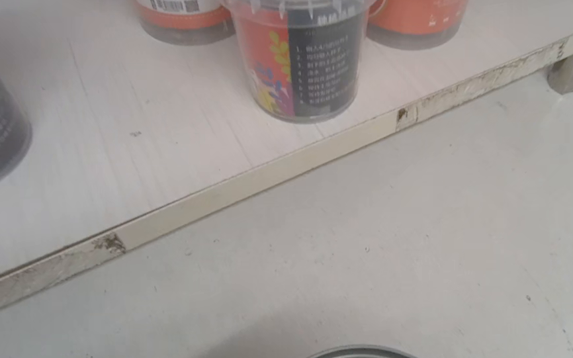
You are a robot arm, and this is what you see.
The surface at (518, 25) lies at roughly 9.8 in from the camera.
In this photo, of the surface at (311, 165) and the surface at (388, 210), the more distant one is the surface at (388, 210).
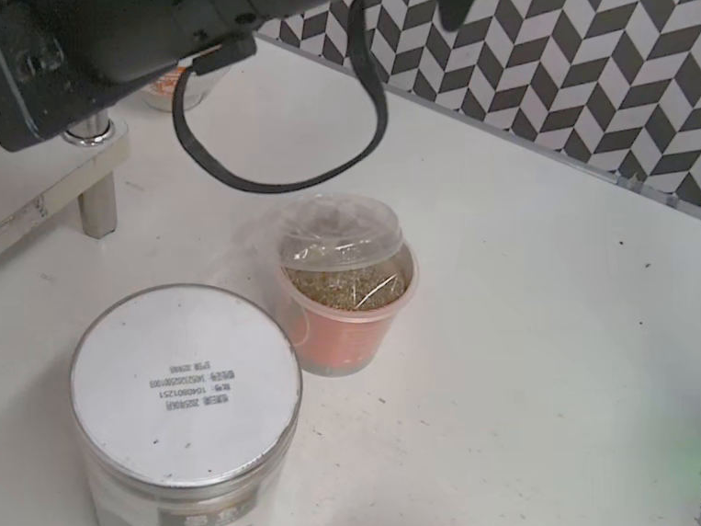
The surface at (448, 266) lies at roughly 17.0 in from the camera.
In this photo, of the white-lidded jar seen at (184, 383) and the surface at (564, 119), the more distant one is the surface at (564, 119).
